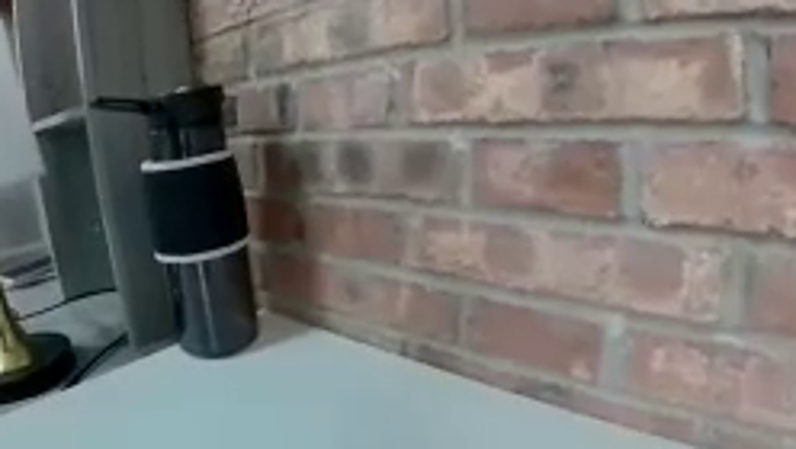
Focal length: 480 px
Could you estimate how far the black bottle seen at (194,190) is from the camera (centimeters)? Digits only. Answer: 40.6
